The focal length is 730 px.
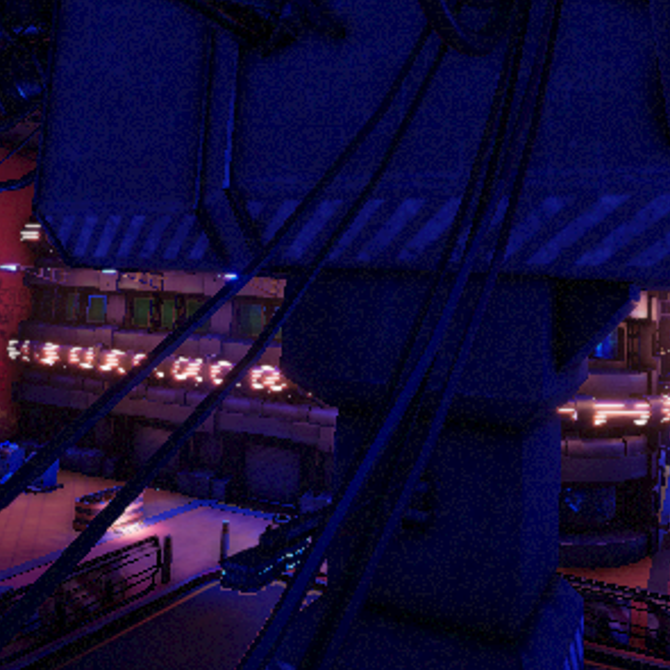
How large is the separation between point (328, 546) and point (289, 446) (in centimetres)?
2433

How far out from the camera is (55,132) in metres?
10.1

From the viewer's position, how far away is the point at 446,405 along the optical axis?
83.6 inches

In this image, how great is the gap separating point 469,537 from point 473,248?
5.58 meters

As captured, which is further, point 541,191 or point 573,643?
point 573,643

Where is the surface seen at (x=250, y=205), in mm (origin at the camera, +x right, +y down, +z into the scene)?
(-833, -1325, 7132)

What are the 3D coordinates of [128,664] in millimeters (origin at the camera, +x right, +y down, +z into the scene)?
(-4016, 6218, 15636)

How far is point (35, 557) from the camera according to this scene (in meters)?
20.4

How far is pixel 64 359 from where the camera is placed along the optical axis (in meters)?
28.7

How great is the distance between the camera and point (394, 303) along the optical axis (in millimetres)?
7237

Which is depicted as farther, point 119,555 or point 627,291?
point 119,555

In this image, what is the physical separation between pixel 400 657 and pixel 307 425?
17.4 meters

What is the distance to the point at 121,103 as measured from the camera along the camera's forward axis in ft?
31.2

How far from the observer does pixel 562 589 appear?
8.94m

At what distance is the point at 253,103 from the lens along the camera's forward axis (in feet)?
22.6

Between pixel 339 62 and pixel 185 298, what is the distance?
71.9ft

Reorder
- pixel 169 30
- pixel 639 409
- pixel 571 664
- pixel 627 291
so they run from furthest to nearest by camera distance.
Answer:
pixel 639 409 > pixel 169 30 > pixel 571 664 > pixel 627 291

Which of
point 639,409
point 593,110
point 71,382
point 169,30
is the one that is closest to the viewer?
point 593,110

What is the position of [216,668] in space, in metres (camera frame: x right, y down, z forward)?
(-2.29, 6.31, 15.63)

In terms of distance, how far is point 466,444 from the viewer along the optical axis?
7.38 meters

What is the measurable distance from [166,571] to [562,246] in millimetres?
15653

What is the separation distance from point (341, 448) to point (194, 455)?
20.4m

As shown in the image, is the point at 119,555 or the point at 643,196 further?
the point at 119,555
